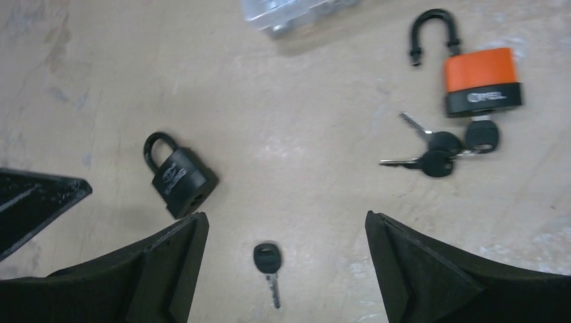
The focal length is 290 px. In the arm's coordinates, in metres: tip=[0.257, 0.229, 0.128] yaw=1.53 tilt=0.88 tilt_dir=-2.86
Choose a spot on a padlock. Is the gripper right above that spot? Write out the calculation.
Padlock: pixel (185, 181)
Spot straight below the gripper: (334, 196)
Offset right in the picture ≈ -0.134 m
Offset up in the picture ≈ 0.013 m
Picture right, in the arm's axes = (cos(yaw), sin(yaw)) = (cos(1.53), sin(1.53)) = (0.041, 0.999)
Picture up, in the arm's axes = (-sin(yaw), cos(yaw)) = (-0.999, 0.041)
Move = offset right × picture right + offset up × picture up = -0.134 × (0.041, 0.999) + 0.013 × (-0.999, 0.041) = (-0.018, -0.133) m
Goal = tip + move = (0.257, 0.229) + (-0.018, -0.133) = (0.239, 0.096) m
Distance to move = √((-0.018)² + (-0.133)²) = 0.134 m
Lined up (within 0.02 m)? 0.134 ≥ 0.02, so no
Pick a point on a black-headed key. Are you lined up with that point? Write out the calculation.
Black-headed key: pixel (435, 163)
Spot straight below the gripper: (334, 196)
Offset right in the picture ≈ 0.078 m
Offset up in the picture ≈ 0.028 m
Picture right, in the arm's axes = (cos(yaw), sin(yaw)) = (cos(1.53), sin(1.53)) = (0.041, 0.999)
Picture up, in the arm's axes = (-sin(yaw), cos(yaw)) = (-0.999, 0.041)
Move = offset right × picture right + offset up × picture up = 0.078 × (0.041, 0.999) + 0.028 × (-0.999, 0.041) = (-0.025, 0.079) m
Goal = tip + move = (0.257, 0.229) + (-0.025, 0.079) = (0.232, 0.308) m
Distance to move = √((-0.025)² + 0.079²) = 0.083 m
Lined up (within 0.02 m)? 0.083 ≥ 0.02, so no
